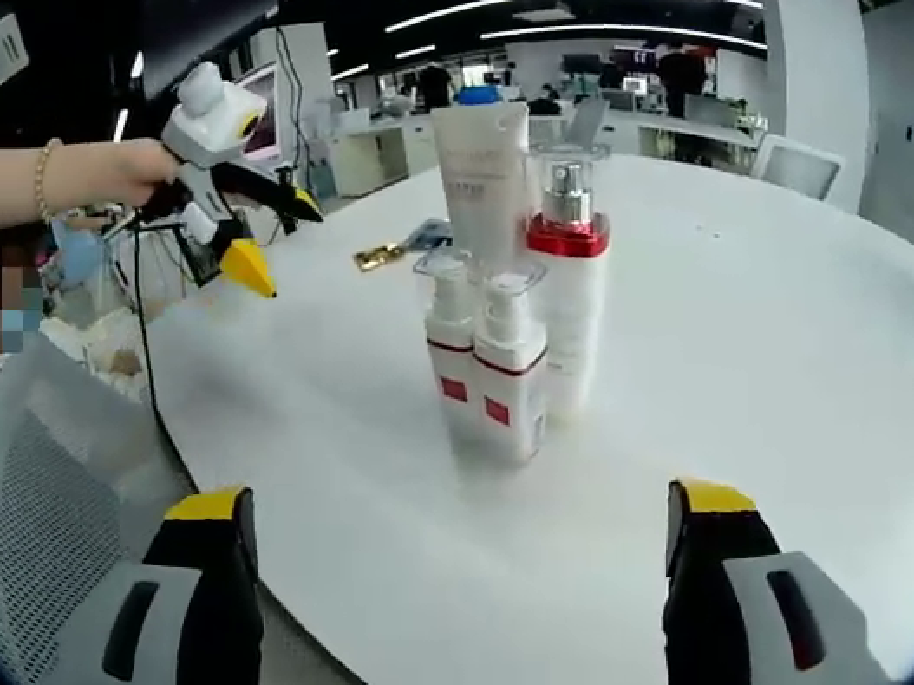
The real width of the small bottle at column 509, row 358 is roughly 1.2 inches.
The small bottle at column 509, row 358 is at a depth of 6.1 inches.
